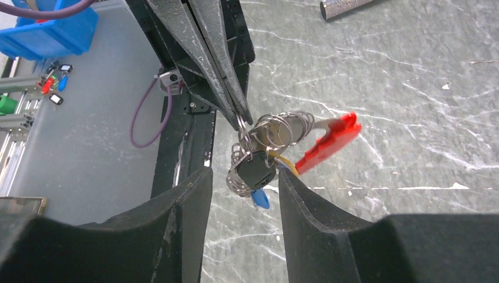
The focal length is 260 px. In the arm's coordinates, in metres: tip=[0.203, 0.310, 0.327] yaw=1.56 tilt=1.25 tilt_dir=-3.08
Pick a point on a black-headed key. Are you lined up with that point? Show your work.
Black-headed key: at (255, 171)
Spot straight below the gripper: (244, 172)
Gap right in the picture ≈ 0.007 m
Gap up in the picture ≈ 0.001 m
Picture right, in the arm's axes = (cos(yaw), sin(yaw)) = (cos(1.56), sin(1.56)) = (0.011, 1.000)
Picture up, in the arm's axes = (-sin(yaw), cos(yaw)) = (-1.000, 0.011)
Move = gap right · picture right + gap up · picture up = 0.007 · (0.011, 1.000) + 0.001 · (-1.000, 0.011) = (-0.001, 0.007) m
Goal = tip + move = (0.203, 0.310) + (-0.001, 0.007) = (0.202, 0.317) m
Length of the move = √((-0.001)² + 0.007²) = 0.007 m
Lined up (within 0.02 m)? 0.007 < 0.02, so yes
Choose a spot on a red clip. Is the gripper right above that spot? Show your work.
Red clip: at (326, 141)
Spot straight below the gripper: (244, 172)
Gap right in the picture ≈ 0.051 m
Gap up in the picture ≈ 0.031 m
Picture right, in the arm's axes = (cos(yaw), sin(yaw)) = (cos(1.56), sin(1.56)) = (0.011, 1.000)
Picture up, in the arm's axes = (-sin(yaw), cos(yaw)) = (-1.000, 0.011)
Move = gap right · picture right + gap up · picture up = 0.051 · (0.011, 1.000) + 0.031 · (-1.000, 0.011) = (-0.030, 0.051) m
Goal = tip + move = (0.203, 0.310) + (-0.030, 0.051) = (0.173, 0.361) m
Length of the move = √((-0.030)² + 0.051²) = 0.059 m
Lined up (within 0.02 m)? 0.059 ≥ 0.02, so no
